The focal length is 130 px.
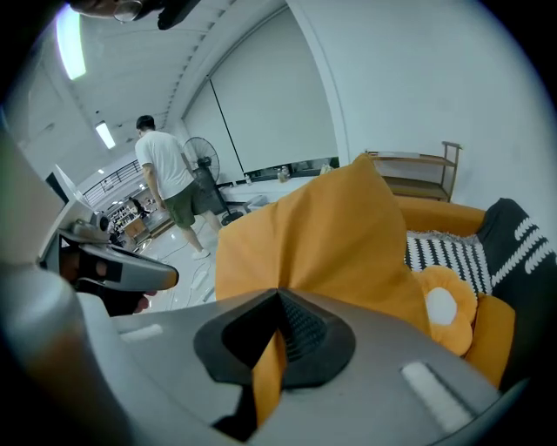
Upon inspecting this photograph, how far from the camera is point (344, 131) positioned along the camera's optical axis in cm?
96.2

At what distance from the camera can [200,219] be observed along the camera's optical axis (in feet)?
9.55

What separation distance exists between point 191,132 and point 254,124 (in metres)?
2.32

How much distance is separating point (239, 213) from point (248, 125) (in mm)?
1453

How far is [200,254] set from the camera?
1613 mm

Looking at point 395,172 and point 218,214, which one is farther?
point 218,214

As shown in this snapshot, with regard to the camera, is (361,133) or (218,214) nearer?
(361,133)

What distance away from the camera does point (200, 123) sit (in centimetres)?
227.6

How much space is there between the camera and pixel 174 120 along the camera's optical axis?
96.48 inches

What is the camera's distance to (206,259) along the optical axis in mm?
1500

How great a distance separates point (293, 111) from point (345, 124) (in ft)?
2.15

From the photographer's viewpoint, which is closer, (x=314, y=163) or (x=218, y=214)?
(x=314, y=163)

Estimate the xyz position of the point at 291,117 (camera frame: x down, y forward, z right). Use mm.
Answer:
(-1241, 1288, 170)

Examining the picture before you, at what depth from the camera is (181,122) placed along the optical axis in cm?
254.5

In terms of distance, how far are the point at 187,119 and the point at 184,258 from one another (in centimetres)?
337.2

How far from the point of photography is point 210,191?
2.60 meters

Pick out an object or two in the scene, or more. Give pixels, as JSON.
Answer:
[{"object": "person", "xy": [169, 179]}]

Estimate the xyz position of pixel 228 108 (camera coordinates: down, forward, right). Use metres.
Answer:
(-1.879, 1.675, -0.783)
